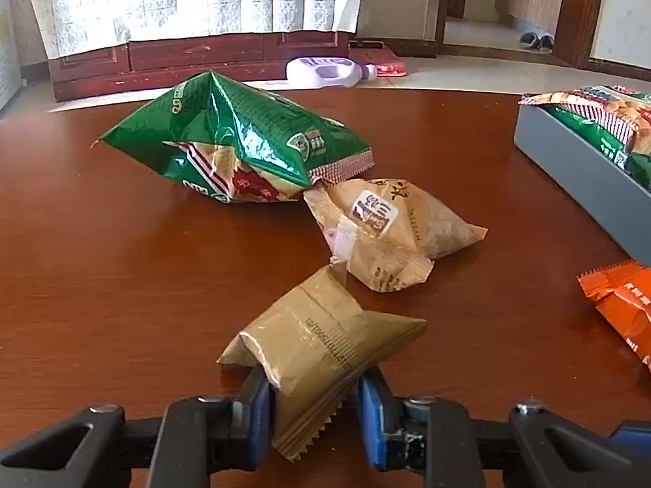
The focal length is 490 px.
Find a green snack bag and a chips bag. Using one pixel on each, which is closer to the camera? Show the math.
Green snack bag: at (229, 140), depth ≈ 24.2 cm
Chips bag: at (389, 228), depth ≈ 20.2 cm
Comparison: 20.2 < 24.2
Closer to the camera: chips bag
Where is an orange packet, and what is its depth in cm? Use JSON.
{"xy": [633, 296], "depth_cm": 19.2}
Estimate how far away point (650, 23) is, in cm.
228.0
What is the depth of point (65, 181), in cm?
29.5
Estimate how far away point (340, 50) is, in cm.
177.8
